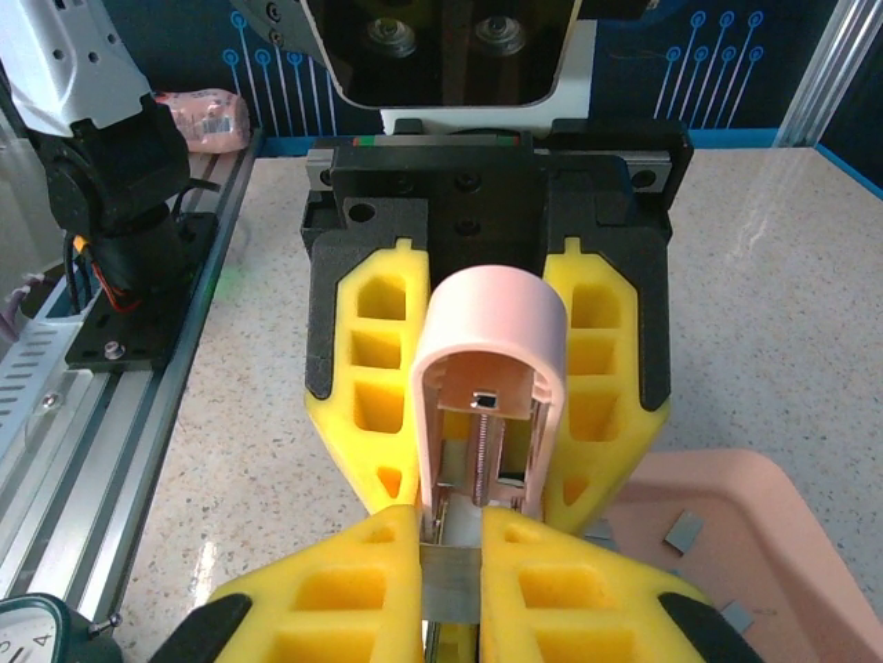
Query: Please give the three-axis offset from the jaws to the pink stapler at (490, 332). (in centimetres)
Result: right: 0.5, up: 4.1 and back: 0.4
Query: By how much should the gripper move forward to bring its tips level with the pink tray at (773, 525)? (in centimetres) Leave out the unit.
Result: 15.3
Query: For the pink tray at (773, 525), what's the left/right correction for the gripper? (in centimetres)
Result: right: 18.1
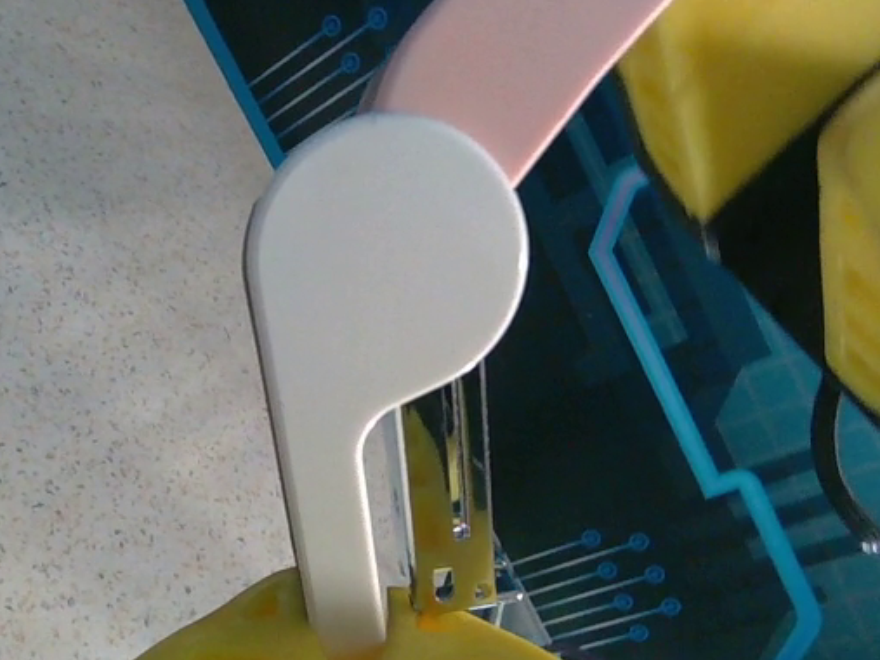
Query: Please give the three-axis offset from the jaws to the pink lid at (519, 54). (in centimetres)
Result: right: 1.4, up: 7.2 and back: 0.1
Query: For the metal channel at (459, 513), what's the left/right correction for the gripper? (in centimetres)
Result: right: 1.2
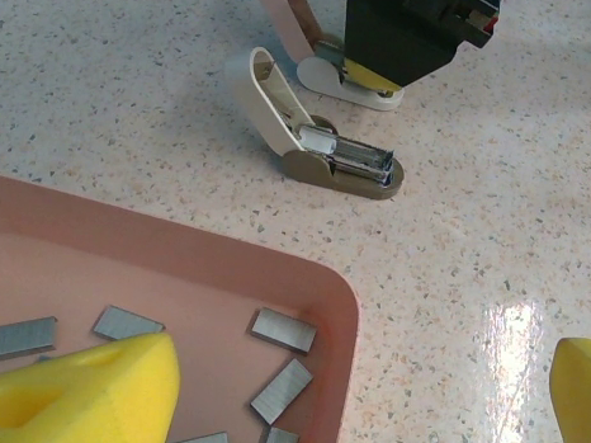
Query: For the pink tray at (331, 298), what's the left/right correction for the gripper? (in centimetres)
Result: left: 1.3
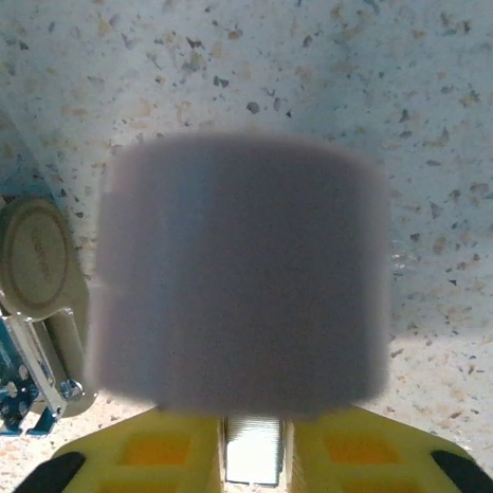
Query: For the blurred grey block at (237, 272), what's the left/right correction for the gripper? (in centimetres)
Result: left: 0.3
